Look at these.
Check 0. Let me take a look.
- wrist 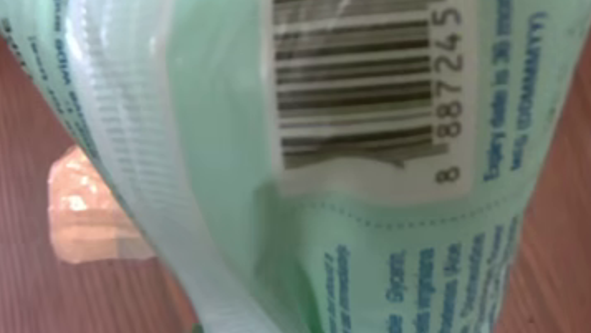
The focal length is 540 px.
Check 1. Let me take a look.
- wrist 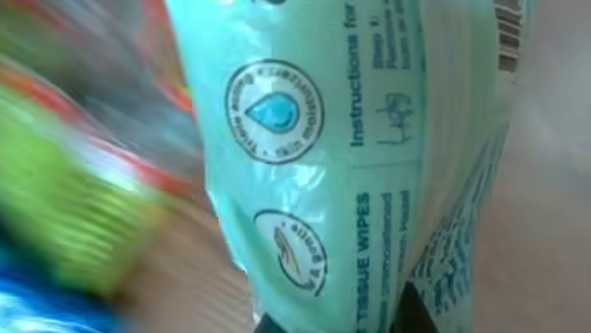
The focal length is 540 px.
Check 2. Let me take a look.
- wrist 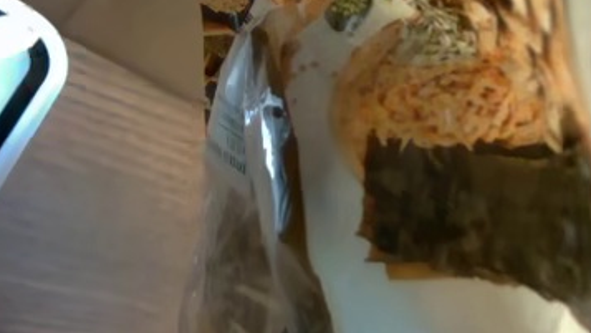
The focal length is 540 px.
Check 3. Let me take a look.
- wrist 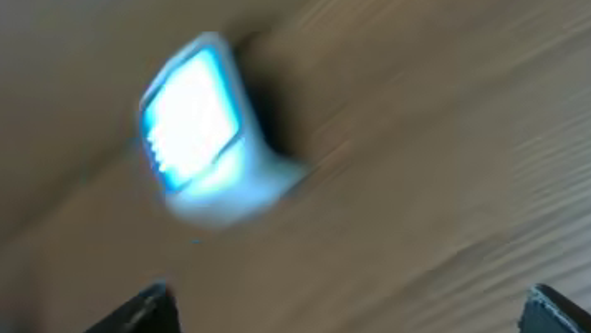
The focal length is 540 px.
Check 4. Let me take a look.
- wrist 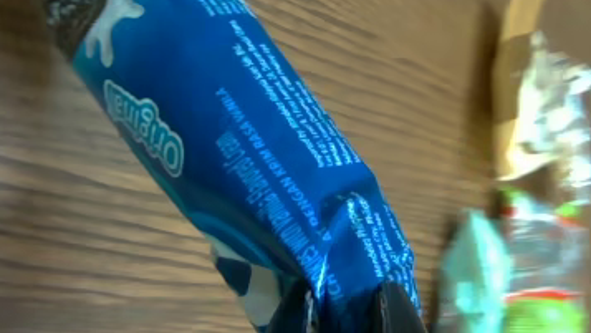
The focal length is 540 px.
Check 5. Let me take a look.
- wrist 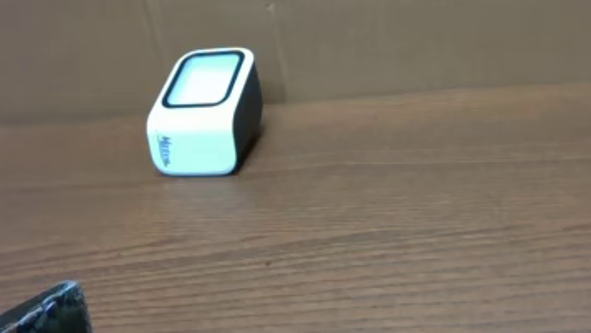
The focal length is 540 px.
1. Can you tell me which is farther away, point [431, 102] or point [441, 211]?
point [431, 102]
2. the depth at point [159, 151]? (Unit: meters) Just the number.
0.538
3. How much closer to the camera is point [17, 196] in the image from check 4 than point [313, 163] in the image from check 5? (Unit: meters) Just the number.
0.311
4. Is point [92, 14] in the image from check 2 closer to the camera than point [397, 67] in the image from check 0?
No.
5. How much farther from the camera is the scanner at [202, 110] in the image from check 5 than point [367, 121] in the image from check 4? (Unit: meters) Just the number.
0.163
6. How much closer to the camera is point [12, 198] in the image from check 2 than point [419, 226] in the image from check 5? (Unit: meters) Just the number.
0.127
